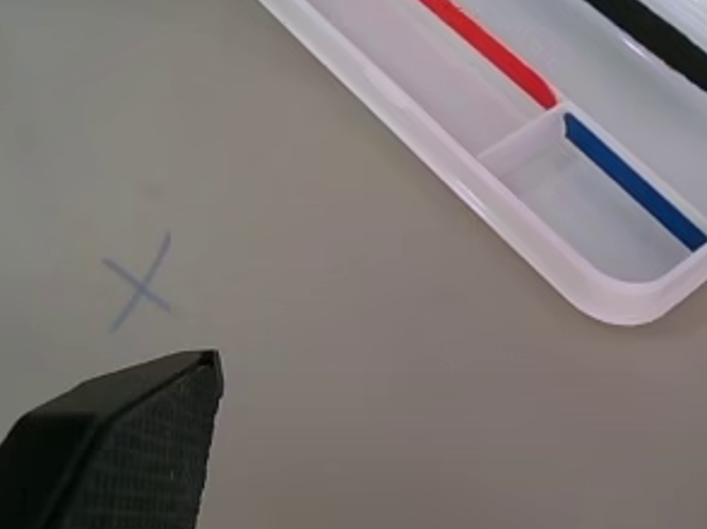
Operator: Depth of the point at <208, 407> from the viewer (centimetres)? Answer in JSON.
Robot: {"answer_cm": 10.2}
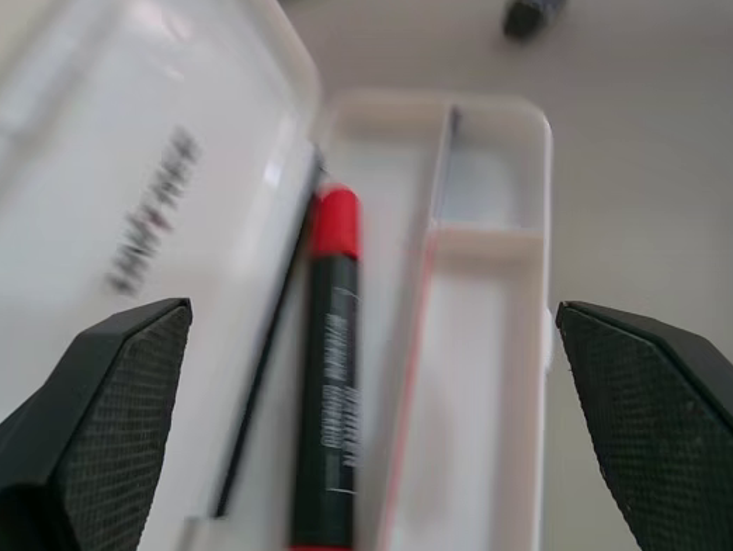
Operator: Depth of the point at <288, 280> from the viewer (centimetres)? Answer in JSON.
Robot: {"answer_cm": 19.2}
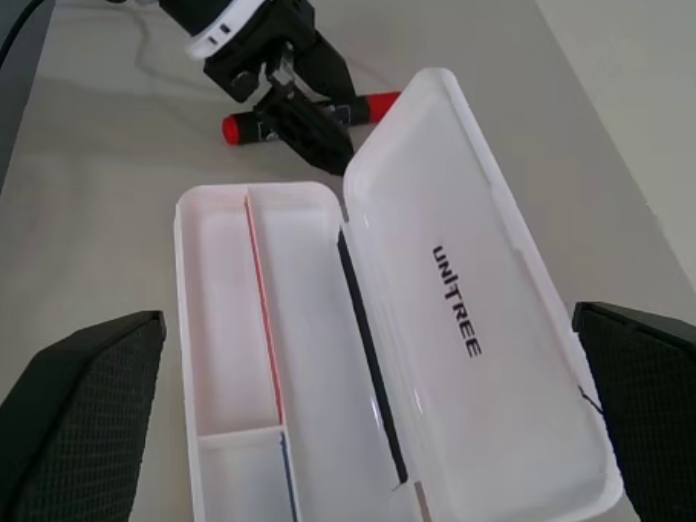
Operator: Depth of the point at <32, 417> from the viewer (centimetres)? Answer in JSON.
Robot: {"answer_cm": 6.3}
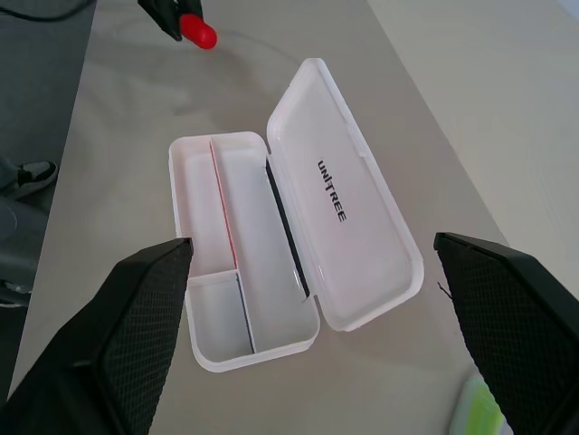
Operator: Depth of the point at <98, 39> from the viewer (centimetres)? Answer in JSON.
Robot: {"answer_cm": 39.8}
